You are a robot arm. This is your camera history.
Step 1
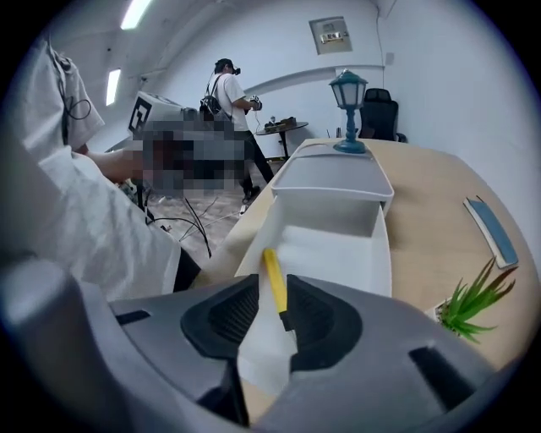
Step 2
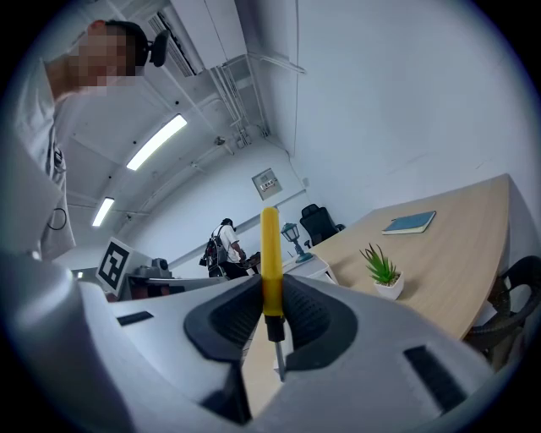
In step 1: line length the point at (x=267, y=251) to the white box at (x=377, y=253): 0.157 m
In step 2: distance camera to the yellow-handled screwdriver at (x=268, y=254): 0.108 m
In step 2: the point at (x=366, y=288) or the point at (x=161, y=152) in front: the point at (x=366, y=288)
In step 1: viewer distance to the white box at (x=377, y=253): 0.135 m
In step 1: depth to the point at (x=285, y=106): 1.694 m
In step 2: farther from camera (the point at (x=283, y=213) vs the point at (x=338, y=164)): the point at (x=283, y=213)
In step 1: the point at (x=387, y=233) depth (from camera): 0.184 m
